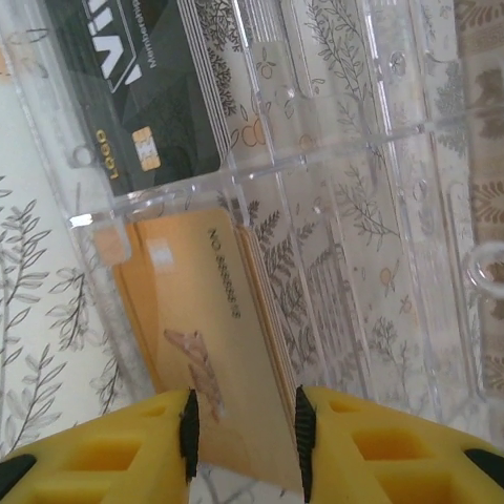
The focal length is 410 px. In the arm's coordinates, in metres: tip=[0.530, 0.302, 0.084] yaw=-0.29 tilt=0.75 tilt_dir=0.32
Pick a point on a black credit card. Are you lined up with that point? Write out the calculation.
Black credit card: pixel (137, 63)
Spot straight below the gripper: (154, 359)
Error right in the image ≈ -0.013 m
Error up in the image ≈ 0.084 m
Image right, in the arm's axes = (cos(yaw), sin(yaw)) = (cos(-0.29), sin(-0.29)) = (0.958, -0.286)
Image up, in the arm's axes = (-sin(yaw), cos(yaw)) = (0.286, 0.958)
Move = error right × image right + error up × image up = -0.013 × (0.958, -0.286) + 0.084 × (0.286, 0.958) = (0.012, 0.084) m
Goal = tip + move = (0.530, 0.302) + (0.012, 0.084) = (0.542, 0.386) m
Distance to move = √(0.012² + 0.084²) = 0.085 m
Lined up (within 0.02 m)? 0.085 ≥ 0.02, so no
